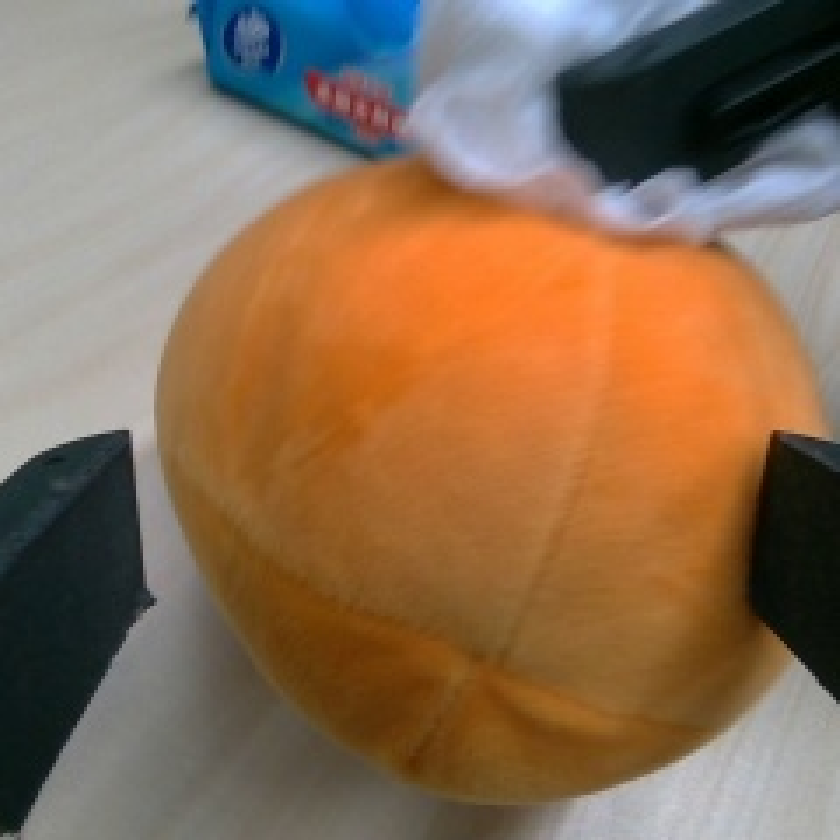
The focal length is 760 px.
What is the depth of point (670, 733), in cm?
10.7
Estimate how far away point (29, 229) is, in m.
0.274
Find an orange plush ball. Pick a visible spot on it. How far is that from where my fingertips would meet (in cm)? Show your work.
Where the fingertips would meet: pixel (442, 470), depth ≈ 11.4 cm
Orange plush ball: pixel (477, 474), depth ≈ 9.6 cm
Forward = object depth - fingertip depth = 9.6 - 11.4 = -1.8 cm
Right of the fingertips ≈ 0.3 cm
Down from the fingertips ≈ -0.1 cm
Straight-line distance = √(forward² + right² + down²) = √((-1.8)² + 0.3² + (-0.1)²) = 1.8 cm
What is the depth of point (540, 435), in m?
0.096
